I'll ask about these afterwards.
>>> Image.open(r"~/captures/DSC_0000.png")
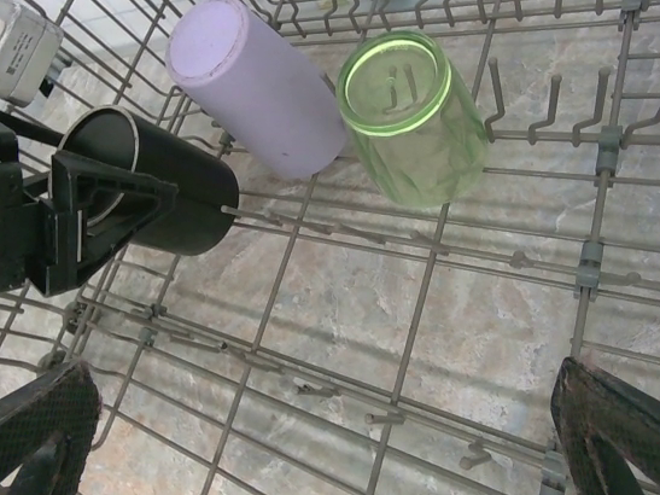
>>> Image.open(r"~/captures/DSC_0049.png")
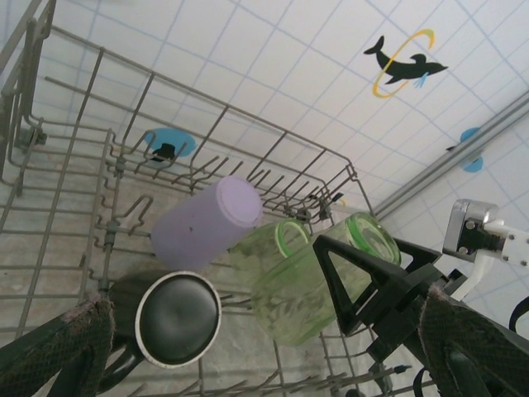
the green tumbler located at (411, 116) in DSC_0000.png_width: 6.9 centimeters.
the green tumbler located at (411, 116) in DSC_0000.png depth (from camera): 24.7 centimeters.
